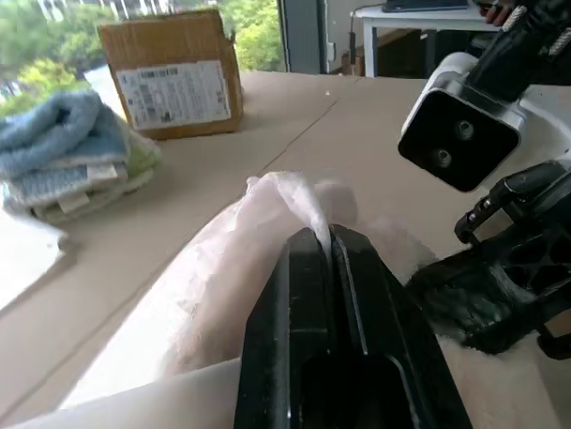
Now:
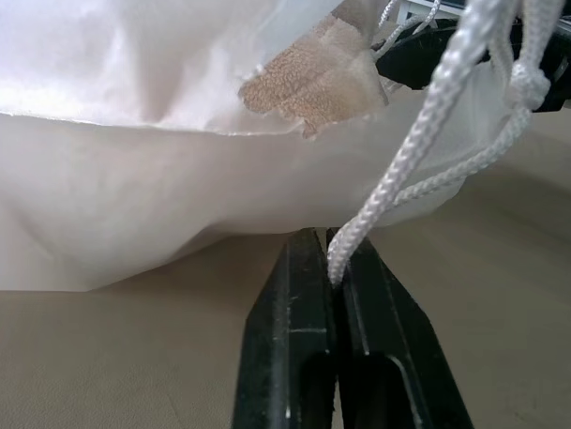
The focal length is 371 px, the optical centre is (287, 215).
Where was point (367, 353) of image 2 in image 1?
on the gripper
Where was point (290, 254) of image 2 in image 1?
on the gripper
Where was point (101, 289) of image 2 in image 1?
out of view
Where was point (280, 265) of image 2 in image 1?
on the gripper
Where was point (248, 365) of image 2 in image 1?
on the gripper
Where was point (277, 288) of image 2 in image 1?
on the gripper
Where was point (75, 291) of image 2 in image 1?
out of view
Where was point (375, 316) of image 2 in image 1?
on the gripper
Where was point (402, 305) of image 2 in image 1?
on the gripper
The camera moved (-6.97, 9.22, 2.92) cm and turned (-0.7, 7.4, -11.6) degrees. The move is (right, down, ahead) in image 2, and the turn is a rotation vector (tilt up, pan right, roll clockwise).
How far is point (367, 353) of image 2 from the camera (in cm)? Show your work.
In image 1: it moves with the camera, so can't triangulate
Estimated depth ≈ 5.8 cm
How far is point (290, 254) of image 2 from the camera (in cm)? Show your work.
In image 1: it moves with the camera, so can't triangulate
Estimated depth ≈ 7.5 cm
